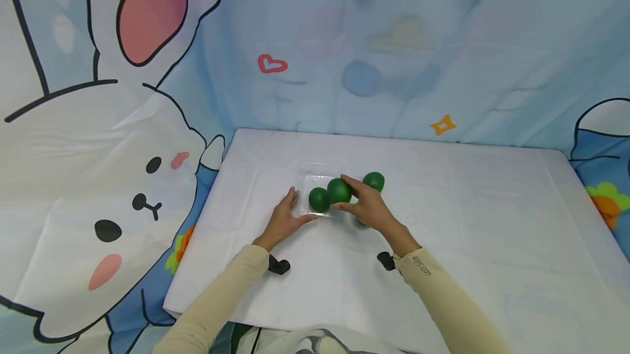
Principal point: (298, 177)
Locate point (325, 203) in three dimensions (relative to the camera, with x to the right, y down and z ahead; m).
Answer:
(0.068, 0.073, 0.607)

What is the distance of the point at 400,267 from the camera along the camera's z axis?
15.92 inches

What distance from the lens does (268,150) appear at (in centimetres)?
75.4

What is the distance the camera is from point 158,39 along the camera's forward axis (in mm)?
410

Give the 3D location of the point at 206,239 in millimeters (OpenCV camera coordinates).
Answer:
(-232, 175, 610)

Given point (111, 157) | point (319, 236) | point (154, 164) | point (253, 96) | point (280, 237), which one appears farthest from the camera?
point (253, 96)

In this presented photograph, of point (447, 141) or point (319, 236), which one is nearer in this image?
point (319, 236)

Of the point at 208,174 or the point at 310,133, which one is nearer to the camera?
the point at 208,174

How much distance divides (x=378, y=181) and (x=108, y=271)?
583 mm

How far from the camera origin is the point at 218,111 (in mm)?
670

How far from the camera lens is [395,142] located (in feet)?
2.522

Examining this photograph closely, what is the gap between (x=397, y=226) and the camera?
1.416 ft

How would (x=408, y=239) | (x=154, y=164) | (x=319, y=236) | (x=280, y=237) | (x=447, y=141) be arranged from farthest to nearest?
(x=447, y=141), (x=319, y=236), (x=280, y=237), (x=154, y=164), (x=408, y=239)

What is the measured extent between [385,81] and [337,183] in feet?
0.996

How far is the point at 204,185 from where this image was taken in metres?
0.661

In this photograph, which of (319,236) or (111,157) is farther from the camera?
(319,236)

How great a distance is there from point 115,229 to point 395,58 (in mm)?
638

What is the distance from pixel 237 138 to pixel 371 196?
19.77 inches

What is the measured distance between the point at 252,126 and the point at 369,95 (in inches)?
15.14

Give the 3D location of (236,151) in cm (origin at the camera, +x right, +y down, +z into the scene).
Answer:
(-19.5, -8.9, 76.0)

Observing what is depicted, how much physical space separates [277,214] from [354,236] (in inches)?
8.04

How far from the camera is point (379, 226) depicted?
0.442 metres

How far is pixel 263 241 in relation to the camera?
0.516 m
